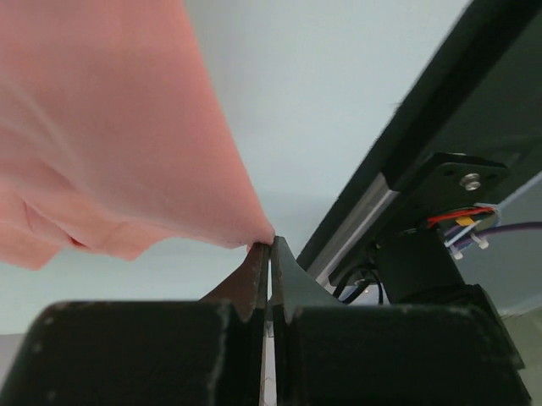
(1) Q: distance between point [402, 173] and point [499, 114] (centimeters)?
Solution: 7.0 centimeters
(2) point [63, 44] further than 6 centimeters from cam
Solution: yes
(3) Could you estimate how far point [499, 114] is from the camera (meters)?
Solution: 0.211 meters
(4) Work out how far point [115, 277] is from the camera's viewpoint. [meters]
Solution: 0.302 meters
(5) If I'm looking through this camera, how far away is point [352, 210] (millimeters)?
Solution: 307 millimeters
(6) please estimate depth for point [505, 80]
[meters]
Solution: 0.190 meters
